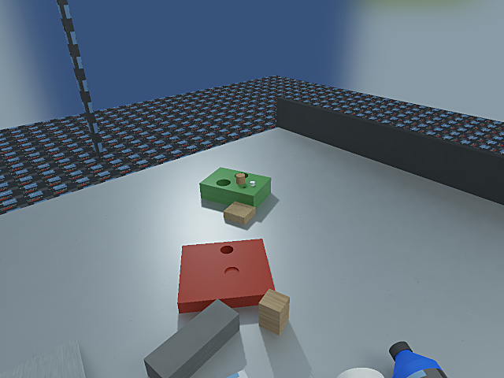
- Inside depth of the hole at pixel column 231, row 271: 4 millimetres
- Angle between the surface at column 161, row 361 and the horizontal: 0°
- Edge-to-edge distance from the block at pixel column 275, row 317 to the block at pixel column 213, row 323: 33 millimetres
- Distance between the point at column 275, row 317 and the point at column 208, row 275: 169 millimetres
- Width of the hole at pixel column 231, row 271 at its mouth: 29 millimetres
